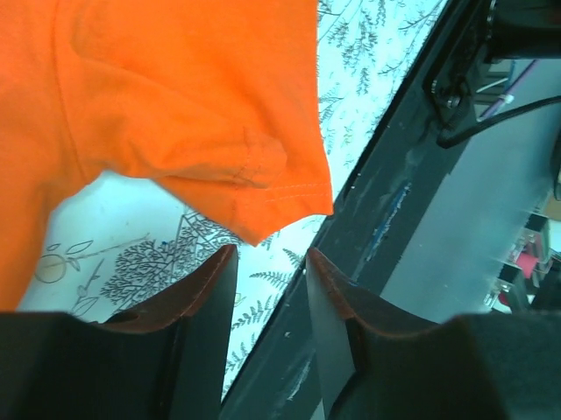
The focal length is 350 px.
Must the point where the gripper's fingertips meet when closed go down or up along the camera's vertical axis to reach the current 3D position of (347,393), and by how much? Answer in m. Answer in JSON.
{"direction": "down", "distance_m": 0.018}

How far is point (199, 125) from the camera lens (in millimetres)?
146

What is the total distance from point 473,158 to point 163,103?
35.9 cm

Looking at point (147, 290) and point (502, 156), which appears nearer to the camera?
point (147, 290)

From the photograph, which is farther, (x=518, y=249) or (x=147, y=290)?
(x=518, y=249)

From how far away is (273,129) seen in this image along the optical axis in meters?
0.178

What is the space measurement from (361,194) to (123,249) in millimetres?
175

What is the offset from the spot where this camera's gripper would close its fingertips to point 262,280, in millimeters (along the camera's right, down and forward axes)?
(-6, 25, 70)

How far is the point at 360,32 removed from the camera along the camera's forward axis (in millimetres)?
207

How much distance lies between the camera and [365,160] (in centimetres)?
25.3

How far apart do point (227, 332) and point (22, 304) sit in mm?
84

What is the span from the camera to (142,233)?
0.159m

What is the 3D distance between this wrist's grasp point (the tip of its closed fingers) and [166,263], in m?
0.057

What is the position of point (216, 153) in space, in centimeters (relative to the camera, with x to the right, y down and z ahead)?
(-2.4, -2.5, 14.4)

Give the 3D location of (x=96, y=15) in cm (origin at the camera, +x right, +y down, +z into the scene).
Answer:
(-6.0, -6.7, 11.5)

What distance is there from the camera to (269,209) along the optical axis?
0.186m

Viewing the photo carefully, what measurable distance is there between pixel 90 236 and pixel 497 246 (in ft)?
1.950

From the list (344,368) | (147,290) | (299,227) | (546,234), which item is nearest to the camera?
(344,368)

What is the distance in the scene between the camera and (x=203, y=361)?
0.084 meters

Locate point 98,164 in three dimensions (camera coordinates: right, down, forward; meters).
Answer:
(-0.063, -0.017, 0.122)

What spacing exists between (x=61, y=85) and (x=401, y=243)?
29.6 centimetres

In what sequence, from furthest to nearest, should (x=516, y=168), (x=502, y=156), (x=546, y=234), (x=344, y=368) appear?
1. (x=546, y=234)
2. (x=516, y=168)
3. (x=502, y=156)
4. (x=344, y=368)

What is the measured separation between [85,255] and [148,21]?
0.320 ft

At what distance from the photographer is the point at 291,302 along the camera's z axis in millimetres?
248

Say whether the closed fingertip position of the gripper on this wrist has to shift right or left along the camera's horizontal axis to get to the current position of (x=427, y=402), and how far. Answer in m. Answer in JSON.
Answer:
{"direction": "right", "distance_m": 0.020}

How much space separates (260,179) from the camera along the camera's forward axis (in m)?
0.171

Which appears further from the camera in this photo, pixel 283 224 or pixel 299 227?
pixel 299 227
